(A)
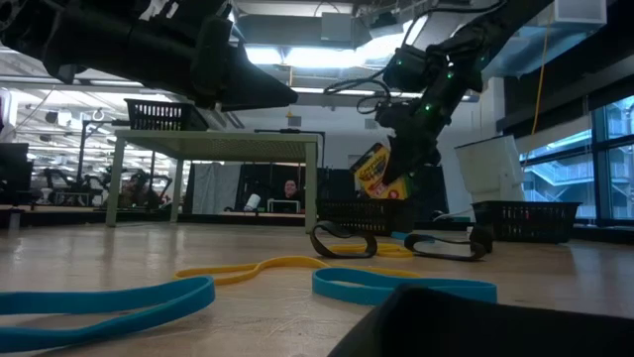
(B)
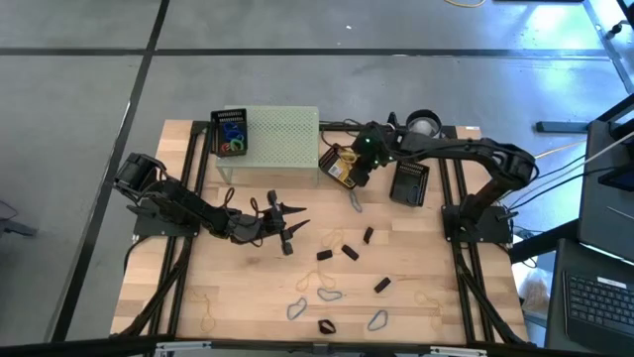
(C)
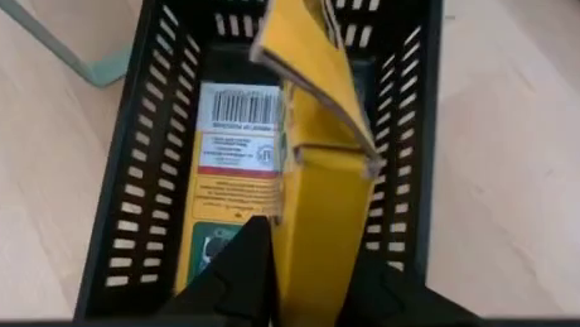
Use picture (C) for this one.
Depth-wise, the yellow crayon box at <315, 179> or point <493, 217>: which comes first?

The yellow crayon box at <315, 179>.

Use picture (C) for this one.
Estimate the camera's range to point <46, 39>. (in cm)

~16.4 cm.

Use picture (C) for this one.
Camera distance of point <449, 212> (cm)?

~19.2 cm.

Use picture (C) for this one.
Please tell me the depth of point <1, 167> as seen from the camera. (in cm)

~19.8 cm.

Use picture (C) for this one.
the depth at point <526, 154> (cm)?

~19.7 cm.

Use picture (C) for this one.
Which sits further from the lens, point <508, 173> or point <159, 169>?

Point <508, 173>.

